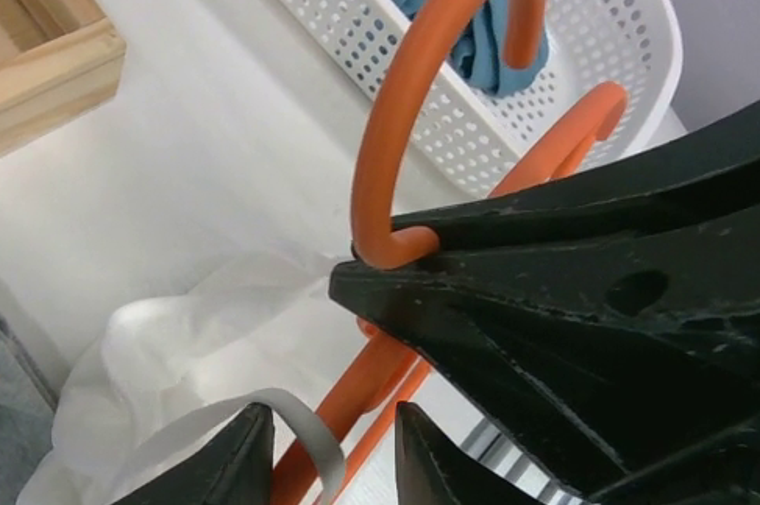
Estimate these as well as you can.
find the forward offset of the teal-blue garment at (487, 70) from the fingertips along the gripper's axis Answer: 368 mm.
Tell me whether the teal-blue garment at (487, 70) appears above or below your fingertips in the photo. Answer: Above.
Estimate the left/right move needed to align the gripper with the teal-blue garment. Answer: Right by 115 mm.
